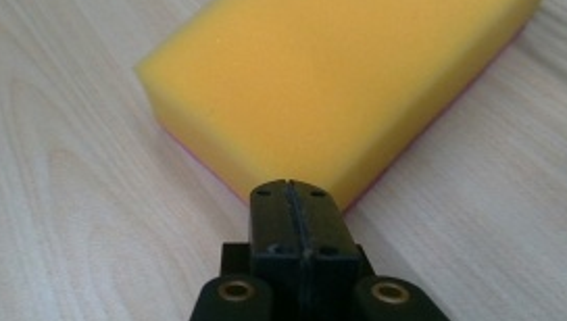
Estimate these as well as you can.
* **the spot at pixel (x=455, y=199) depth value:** 5.3 in
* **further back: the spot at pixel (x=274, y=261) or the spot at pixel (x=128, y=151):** the spot at pixel (x=128, y=151)
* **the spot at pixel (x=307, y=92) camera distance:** 4.7 in
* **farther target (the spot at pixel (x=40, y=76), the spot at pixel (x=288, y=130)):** the spot at pixel (x=40, y=76)
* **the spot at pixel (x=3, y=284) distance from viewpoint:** 5.3 in
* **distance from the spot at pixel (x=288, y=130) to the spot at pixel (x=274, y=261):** 2.0 in
